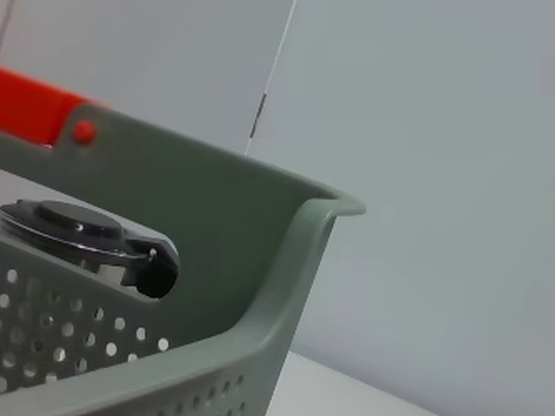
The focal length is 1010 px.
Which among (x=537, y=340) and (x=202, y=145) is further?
(x=537, y=340)

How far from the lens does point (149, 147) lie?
380 mm

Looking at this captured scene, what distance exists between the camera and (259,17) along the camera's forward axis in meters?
0.928

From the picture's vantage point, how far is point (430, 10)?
2.870 ft

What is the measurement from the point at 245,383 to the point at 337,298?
0.617 metres

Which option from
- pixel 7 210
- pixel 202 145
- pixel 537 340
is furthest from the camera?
pixel 537 340

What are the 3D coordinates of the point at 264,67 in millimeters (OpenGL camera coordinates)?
(-12, 130, -932)

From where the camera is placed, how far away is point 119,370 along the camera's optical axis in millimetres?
206

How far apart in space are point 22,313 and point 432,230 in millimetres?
527

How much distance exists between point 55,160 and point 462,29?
0.547m

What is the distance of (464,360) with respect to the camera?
85.7 centimetres

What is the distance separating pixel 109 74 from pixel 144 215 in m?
0.580

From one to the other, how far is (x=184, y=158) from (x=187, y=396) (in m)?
0.142

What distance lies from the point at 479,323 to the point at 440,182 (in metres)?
0.125

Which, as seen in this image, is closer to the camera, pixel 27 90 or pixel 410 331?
pixel 27 90

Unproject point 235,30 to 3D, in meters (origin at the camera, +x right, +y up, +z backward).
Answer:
(-0.038, 0.163, -0.929)

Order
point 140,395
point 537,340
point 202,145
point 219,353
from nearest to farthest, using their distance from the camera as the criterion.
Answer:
point 140,395
point 219,353
point 202,145
point 537,340

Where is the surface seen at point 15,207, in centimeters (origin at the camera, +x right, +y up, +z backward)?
(-13.7, 0.1, -54.0)

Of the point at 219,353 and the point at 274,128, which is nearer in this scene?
the point at 219,353

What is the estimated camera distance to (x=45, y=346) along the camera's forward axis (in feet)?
1.286

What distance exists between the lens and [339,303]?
90.1 cm

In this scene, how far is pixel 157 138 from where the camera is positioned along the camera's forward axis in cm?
37.9

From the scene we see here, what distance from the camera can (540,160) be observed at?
0.836 meters
